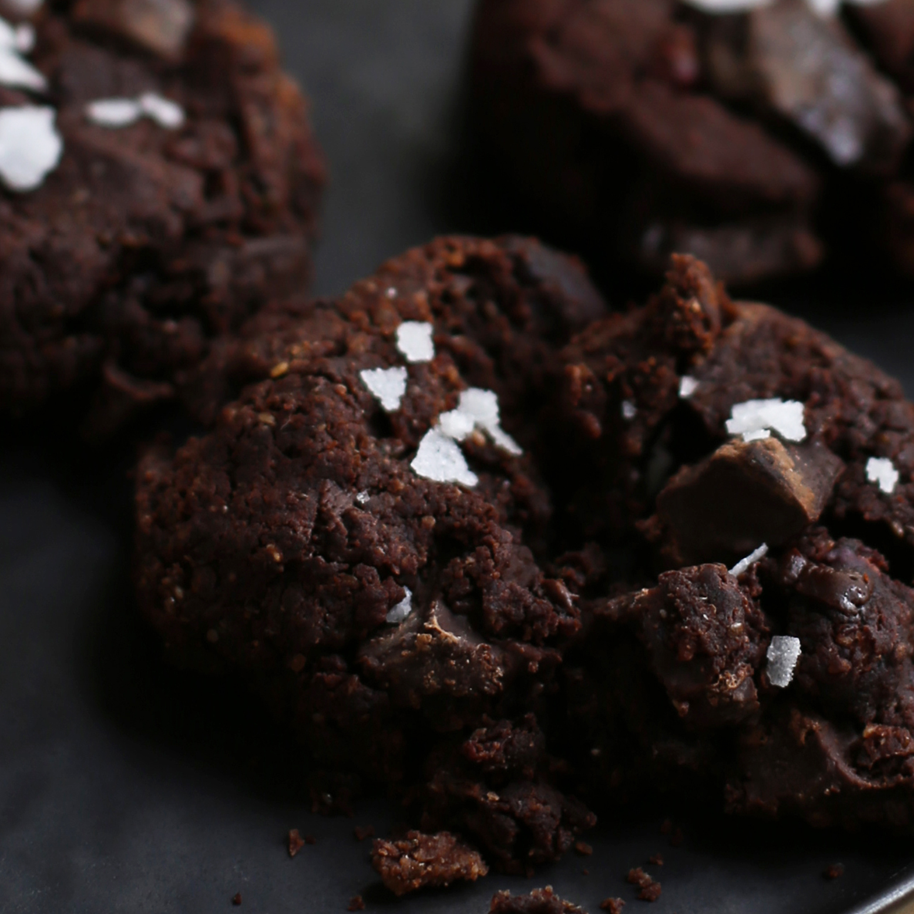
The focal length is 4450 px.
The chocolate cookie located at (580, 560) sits 43.8cm from the camera.
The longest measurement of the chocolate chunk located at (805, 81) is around 2.5cm.
